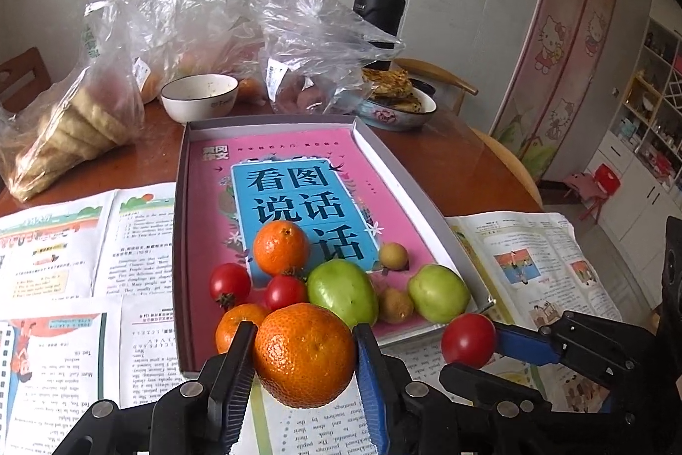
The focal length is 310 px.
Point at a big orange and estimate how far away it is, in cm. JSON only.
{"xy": [304, 354], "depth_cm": 9.8}
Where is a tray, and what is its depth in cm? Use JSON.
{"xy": [418, 205], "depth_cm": 29.3}
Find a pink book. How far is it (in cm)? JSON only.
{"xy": [294, 189], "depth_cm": 31.0}
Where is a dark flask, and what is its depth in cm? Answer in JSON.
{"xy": [381, 0], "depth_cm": 43.2}
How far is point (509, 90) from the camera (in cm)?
122.6
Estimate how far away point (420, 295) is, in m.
0.210
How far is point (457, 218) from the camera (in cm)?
33.6
